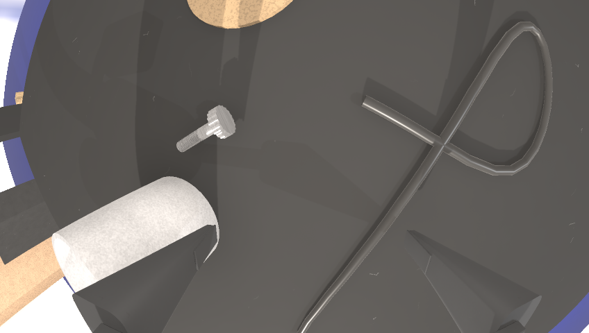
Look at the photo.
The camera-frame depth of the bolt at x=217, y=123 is 121 millimeters.
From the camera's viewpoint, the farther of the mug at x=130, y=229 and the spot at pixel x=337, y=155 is the spot at pixel x=337, y=155.
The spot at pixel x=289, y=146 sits 136 millimeters from the camera.
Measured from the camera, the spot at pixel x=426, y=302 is 148 millimeters away.
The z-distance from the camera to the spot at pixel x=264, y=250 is 160 millimeters.
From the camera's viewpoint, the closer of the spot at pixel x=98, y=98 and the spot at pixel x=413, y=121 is the spot at pixel x=413, y=121.
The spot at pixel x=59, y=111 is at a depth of 179 millimeters.
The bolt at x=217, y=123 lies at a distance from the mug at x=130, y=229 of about 74 millimeters.
